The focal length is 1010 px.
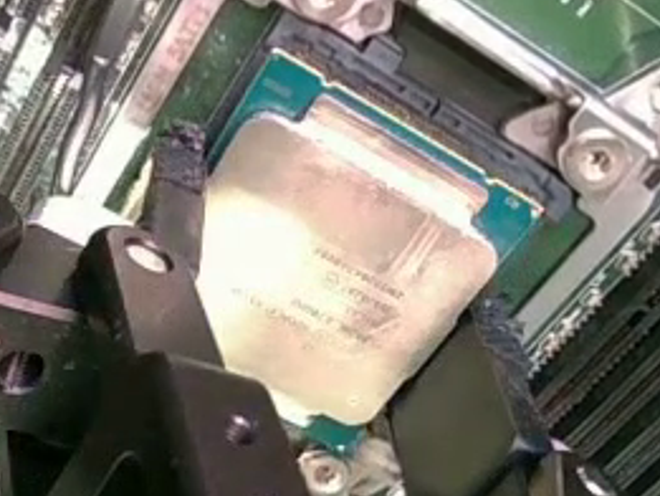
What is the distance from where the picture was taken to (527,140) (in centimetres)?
14.9

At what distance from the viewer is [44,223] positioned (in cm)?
11.8

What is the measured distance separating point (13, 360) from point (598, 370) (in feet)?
0.340

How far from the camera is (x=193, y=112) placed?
0.146 metres

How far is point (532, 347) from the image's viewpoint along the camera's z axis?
169 millimetres

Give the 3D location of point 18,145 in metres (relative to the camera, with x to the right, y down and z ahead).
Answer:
(-0.046, -0.015, 0.146)

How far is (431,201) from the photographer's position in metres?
0.143

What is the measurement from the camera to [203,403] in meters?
0.084

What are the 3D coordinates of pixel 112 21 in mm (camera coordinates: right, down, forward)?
(-30, -31, 139)

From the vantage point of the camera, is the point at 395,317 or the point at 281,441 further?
the point at 395,317

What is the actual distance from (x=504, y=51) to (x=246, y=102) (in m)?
0.035

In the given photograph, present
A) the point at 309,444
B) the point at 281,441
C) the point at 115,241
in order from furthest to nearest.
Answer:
the point at 309,444, the point at 115,241, the point at 281,441

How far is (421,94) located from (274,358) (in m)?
0.043

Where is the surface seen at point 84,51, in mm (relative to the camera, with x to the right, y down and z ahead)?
(-34, -27, 140)

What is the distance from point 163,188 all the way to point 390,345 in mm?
43

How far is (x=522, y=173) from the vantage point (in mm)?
151

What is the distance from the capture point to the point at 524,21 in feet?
0.469

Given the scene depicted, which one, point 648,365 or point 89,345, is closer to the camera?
point 89,345

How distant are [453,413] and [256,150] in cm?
4.6

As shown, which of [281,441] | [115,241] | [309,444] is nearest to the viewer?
[281,441]

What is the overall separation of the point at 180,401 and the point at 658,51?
0.095 m

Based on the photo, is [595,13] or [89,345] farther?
[595,13]

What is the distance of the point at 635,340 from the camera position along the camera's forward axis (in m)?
0.168
